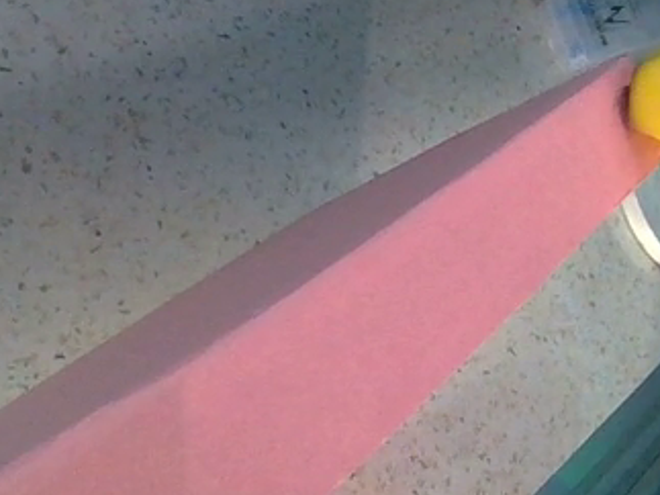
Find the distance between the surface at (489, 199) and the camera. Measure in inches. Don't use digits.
Six inches.
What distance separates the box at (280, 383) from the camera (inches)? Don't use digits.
Five inches.
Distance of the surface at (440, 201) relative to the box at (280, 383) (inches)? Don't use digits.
Two inches.
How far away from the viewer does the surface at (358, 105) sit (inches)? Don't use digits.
Thirteen inches.
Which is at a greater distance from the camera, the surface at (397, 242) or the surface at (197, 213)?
The surface at (197, 213).
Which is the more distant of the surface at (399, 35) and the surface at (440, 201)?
The surface at (399, 35).
